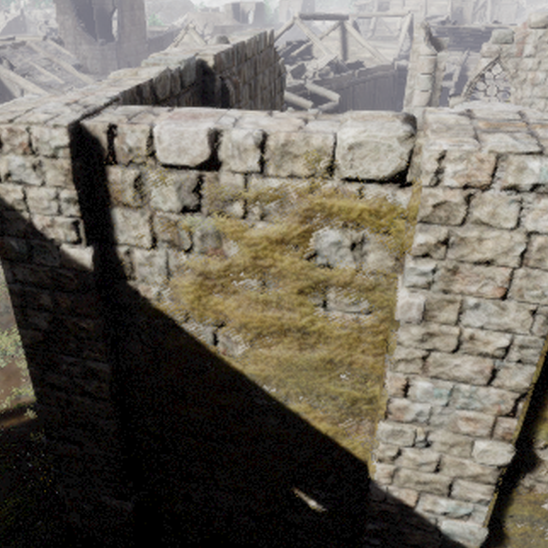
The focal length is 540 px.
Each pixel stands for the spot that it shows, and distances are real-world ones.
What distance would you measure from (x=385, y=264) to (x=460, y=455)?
7.63 feet

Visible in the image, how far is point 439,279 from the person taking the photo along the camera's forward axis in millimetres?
5241

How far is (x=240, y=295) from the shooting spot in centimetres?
612

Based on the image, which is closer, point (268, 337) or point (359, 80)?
point (268, 337)

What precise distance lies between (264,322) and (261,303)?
246mm

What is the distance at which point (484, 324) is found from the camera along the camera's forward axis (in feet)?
17.6

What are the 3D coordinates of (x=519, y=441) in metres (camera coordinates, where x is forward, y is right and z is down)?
(6.32, 2.66, 1.85)

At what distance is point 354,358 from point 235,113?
2966 millimetres

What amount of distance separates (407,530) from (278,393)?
233 cm

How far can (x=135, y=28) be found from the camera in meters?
50.8

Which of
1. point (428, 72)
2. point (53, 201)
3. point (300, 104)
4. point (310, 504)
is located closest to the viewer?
point (53, 201)

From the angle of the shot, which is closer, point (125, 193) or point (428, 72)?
point (125, 193)

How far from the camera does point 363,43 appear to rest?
39.4 m

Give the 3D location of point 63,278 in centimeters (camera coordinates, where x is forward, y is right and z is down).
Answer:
(625, -253, 5)

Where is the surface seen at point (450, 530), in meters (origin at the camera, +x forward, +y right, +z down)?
(6.68, 2.05, 3.05)

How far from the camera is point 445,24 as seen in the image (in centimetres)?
4824

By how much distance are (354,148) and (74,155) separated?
9.30ft

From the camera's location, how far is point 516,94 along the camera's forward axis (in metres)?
22.6

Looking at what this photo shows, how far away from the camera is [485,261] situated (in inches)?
200

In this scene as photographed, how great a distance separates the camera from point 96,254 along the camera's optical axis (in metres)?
6.11

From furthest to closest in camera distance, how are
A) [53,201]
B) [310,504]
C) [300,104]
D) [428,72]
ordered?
[300,104]
[428,72]
[310,504]
[53,201]

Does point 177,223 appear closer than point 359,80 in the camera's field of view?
Yes

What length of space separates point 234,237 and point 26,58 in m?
33.4
